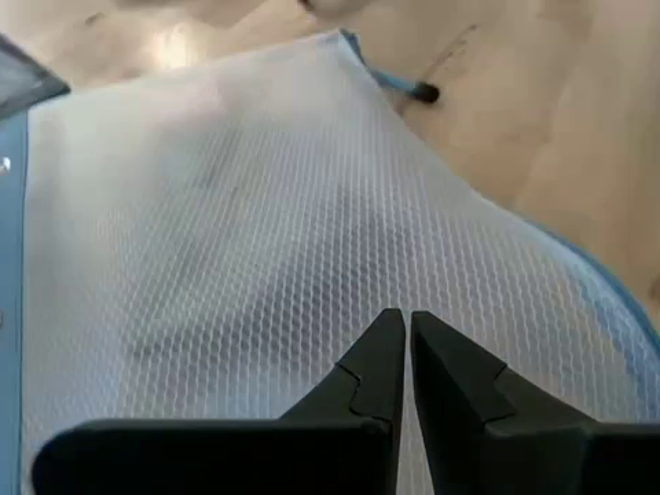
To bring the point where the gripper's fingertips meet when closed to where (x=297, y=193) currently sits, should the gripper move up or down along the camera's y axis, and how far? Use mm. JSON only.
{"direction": "up", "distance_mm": 46}

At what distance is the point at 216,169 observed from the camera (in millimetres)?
235

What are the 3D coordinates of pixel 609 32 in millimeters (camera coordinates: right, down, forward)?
(236, -182, 357)

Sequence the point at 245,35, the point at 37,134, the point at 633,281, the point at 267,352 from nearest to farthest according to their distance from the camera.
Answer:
1. the point at 267,352
2. the point at 633,281
3. the point at 37,134
4. the point at 245,35

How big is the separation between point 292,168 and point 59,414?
0.465 feet

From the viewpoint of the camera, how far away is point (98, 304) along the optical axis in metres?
0.20

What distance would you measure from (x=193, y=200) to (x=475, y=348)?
0.18 meters

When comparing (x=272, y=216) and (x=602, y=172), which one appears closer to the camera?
(x=272, y=216)

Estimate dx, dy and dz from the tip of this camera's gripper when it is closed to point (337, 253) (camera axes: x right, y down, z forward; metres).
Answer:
(-0.015, -0.017, 0.083)

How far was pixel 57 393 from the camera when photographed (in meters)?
0.18

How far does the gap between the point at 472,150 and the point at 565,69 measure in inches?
4.96

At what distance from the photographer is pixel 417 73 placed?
13.06 inches

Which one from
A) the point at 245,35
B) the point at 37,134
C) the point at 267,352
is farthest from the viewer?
the point at 245,35

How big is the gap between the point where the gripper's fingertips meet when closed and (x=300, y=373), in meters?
0.07

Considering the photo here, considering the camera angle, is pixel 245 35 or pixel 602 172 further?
pixel 245 35

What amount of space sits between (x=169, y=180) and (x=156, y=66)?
16.0 centimetres

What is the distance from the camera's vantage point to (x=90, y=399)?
0.17 m

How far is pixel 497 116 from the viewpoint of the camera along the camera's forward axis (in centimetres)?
29.8

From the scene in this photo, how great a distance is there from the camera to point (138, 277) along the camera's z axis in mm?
202

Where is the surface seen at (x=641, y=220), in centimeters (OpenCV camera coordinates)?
(17.7, -1.5, 23.8)

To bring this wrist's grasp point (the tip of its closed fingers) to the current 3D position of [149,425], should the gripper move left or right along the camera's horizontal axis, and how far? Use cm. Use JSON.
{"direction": "left", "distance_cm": 3.2}

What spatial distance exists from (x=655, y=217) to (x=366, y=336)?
0.24m

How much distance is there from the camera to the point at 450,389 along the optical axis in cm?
6.9

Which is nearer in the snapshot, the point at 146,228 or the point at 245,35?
the point at 146,228

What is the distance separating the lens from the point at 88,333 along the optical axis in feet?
0.63

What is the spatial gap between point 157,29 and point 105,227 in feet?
0.77

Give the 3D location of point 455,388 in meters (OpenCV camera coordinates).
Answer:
(0.019, 0.022, 0.067)
